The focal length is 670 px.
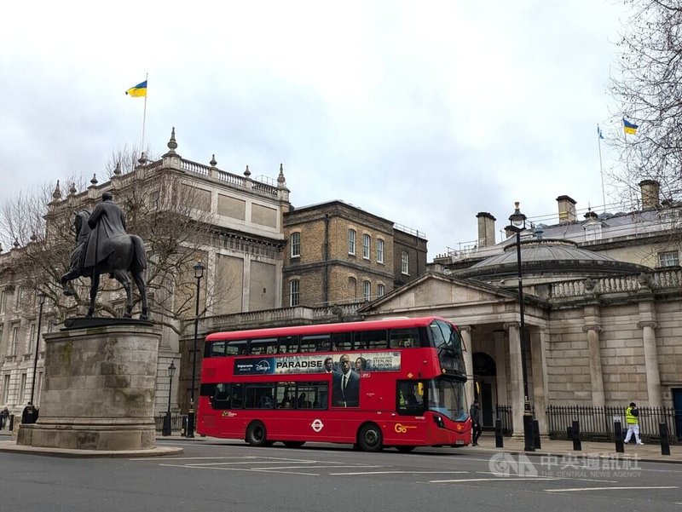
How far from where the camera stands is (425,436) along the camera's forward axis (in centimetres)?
1945

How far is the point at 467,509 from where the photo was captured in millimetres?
7496

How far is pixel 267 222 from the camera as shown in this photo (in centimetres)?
5069

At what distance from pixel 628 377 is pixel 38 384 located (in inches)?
1745

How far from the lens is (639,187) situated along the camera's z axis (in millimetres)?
16016

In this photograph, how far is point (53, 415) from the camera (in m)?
15.4

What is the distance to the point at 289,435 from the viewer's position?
73.3ft

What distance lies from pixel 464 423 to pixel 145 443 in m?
10.1

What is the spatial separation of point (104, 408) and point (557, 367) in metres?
21.9

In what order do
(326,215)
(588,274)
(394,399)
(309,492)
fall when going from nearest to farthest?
(309,492)
(394,399)
(588,274)
(326,215)

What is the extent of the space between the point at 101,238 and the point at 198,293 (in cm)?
1542

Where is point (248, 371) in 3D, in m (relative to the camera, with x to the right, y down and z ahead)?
(-3.31, 4.15, 23.91)

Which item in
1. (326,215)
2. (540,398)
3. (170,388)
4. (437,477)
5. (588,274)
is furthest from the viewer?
(326,215)

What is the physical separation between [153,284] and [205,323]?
22.8 ft

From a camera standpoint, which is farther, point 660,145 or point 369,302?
point 369,302

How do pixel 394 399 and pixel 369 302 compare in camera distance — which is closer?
pixel 394 399

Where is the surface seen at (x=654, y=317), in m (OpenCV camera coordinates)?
(13.07, 2.56, 27.89)

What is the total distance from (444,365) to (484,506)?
12.5 meters

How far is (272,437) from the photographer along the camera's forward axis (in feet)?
74.8

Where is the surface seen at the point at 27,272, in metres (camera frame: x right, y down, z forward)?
(-16.53, 0.85, 35.28)

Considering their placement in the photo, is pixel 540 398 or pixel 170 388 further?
pixel 170 388

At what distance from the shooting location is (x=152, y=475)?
33.9 ft

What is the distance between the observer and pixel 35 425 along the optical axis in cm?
1561
